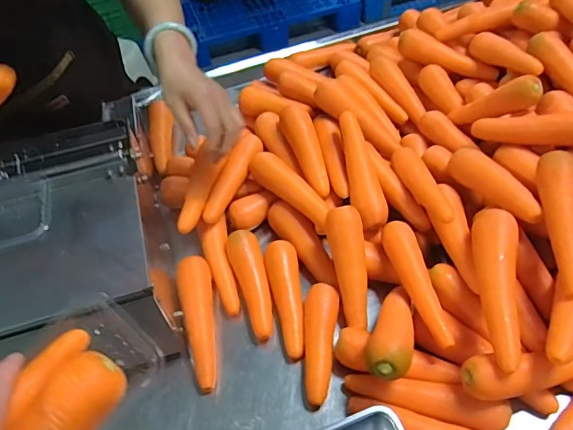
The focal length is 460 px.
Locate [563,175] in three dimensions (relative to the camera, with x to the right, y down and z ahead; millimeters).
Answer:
(317, -46, 523)

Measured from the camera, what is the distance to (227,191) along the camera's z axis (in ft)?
2.207

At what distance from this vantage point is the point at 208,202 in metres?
0.657

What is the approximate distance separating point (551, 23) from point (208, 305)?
25.83 inches

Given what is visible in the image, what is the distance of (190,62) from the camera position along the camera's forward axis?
0.634m

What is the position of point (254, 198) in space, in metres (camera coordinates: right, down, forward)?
(-0.048, -0.025, 0.683)

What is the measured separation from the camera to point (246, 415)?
0.537 metres

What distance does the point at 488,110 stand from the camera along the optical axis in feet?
2.192

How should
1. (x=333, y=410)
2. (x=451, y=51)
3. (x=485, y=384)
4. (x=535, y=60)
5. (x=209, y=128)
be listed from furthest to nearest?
(x=451, y=51)
(x=535, y=60)
(x=209, y=128)
(x=333, y=410)
(x=485, y=384)

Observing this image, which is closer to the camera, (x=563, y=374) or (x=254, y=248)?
(x=563, y=374)

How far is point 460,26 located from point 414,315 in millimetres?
517

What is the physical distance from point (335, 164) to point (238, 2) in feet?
7.156

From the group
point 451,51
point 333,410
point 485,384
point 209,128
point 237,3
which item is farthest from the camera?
point 237,3

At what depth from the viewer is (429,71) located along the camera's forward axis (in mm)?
778

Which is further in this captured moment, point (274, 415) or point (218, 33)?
point (218, 33)

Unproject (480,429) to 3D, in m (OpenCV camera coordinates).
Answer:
(0.203, 0.223, 0.478)

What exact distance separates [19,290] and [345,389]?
1.232 feet

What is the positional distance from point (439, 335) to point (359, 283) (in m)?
0.112

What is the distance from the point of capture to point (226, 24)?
238.3 centimetres

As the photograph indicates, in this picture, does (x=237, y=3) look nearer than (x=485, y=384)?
No

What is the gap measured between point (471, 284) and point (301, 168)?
0.950ft

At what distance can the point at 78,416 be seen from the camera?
0.999ft

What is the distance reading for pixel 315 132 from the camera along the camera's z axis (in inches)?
27.67
